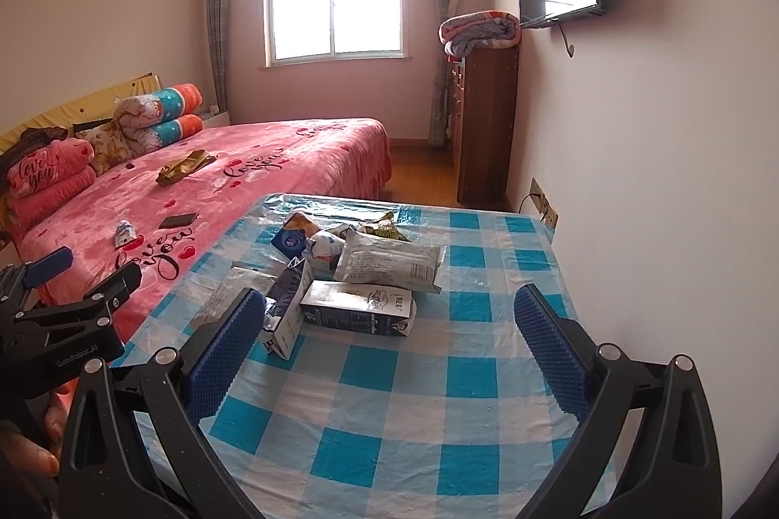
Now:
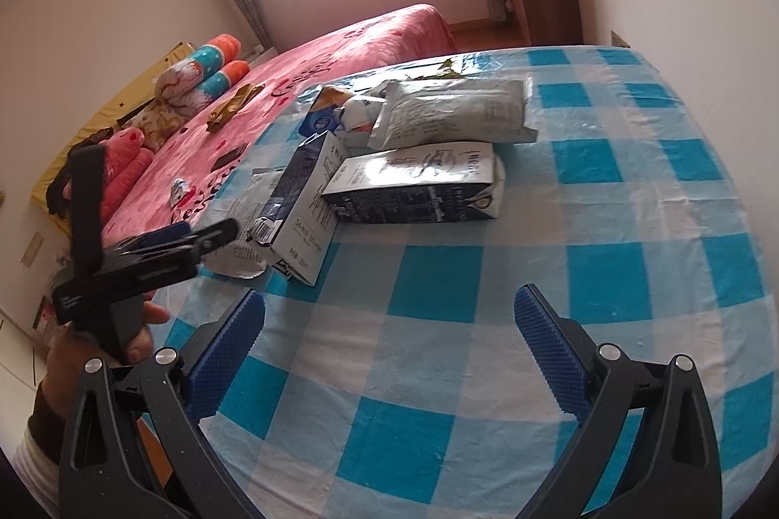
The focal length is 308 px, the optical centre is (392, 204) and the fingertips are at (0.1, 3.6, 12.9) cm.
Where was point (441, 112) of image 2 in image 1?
[384, 266]
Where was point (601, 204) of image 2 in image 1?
[473, 334]
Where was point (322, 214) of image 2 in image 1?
[298, 315]
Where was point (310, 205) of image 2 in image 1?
[293, 309]
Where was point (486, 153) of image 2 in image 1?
[407, 297]
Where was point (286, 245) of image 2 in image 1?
[280, 333]
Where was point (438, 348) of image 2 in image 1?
[371, 403]
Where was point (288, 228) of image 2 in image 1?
[283, 323]
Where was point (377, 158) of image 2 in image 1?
[337, 286]
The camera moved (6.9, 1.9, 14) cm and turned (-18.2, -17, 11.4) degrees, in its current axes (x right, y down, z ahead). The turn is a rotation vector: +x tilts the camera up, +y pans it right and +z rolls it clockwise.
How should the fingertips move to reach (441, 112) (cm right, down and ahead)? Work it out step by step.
Same point in image 1: (384, 266)
Lens distortion: too large to triangulate
Depth ~ 23.6 cm
Right of the camera ~ 4.0 cm
Down from the camera ~ -7.4 cm
From the fingertips = (right, down, depth) - fingertips = (4.0, -7.4, 23.6) - (0.1, 3.6, 12.9) = (3.9, -11.0, 10.7) cm
Would closing now pinch that exact spot? no
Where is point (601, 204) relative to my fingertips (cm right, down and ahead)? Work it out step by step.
Same point in image 1: (473, 334)
Lens distortion: too large to triangulate
Depth ~ 18.6 cm
Right of the camera ~ 15.2 cm
Down from the camera ~ 0.0 cm
From the fingertips = (right, down, depth) - fingertips = (15.2, 0.0, 18.6) - (0.1, 3.6, 12.9) = (15.1, -3.6, 5.7) cm
Would closing now pinch that exact spot? no
